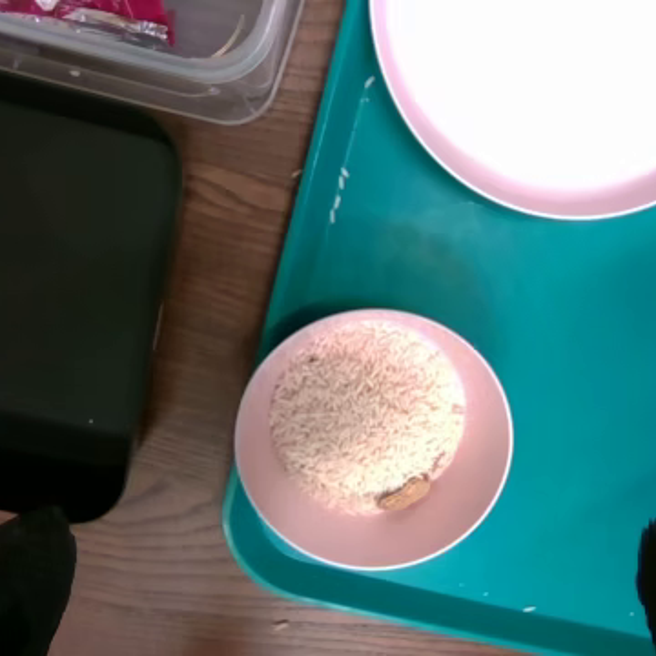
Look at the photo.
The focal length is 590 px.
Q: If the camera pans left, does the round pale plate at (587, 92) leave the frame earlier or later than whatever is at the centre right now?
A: Earlier.
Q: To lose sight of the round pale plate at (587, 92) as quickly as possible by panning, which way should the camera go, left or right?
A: Left.
